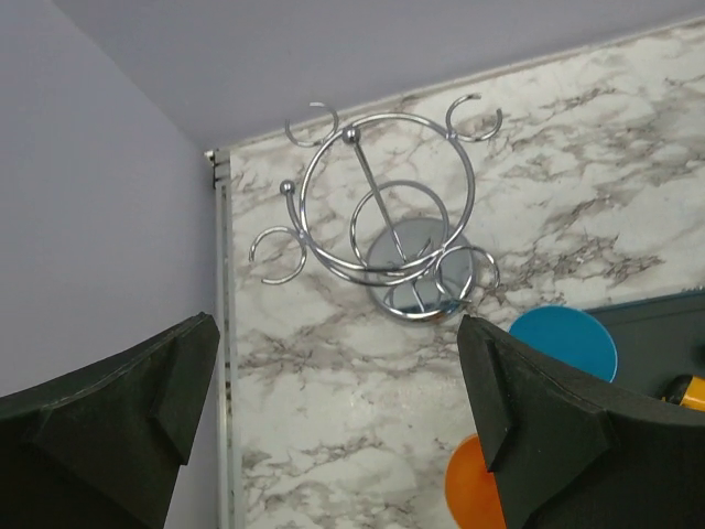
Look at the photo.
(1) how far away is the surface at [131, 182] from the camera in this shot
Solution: around 54.1 cm
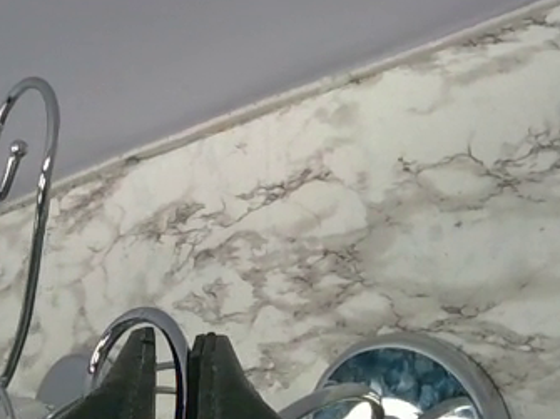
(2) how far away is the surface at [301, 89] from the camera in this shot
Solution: around 59.7 cm
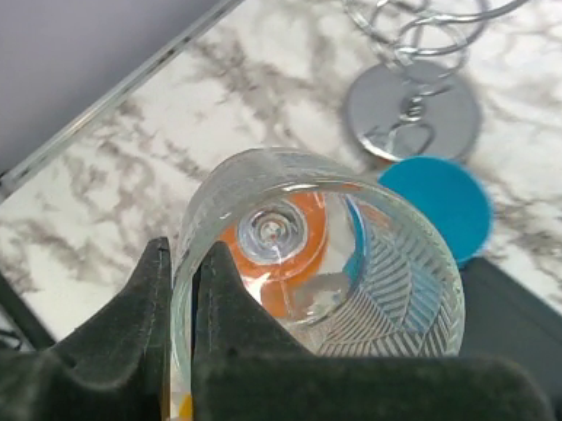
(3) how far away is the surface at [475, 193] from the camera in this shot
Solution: around 42.9 cm
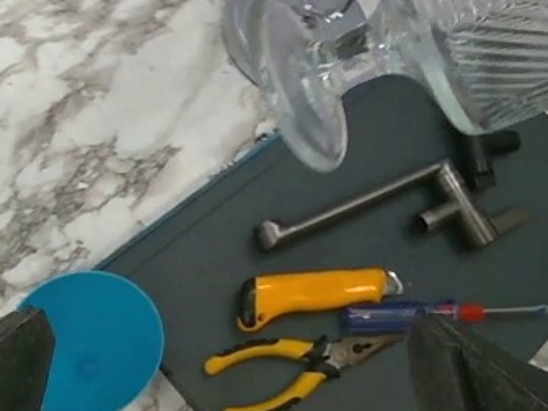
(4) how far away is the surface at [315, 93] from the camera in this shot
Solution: around 17.9 cm
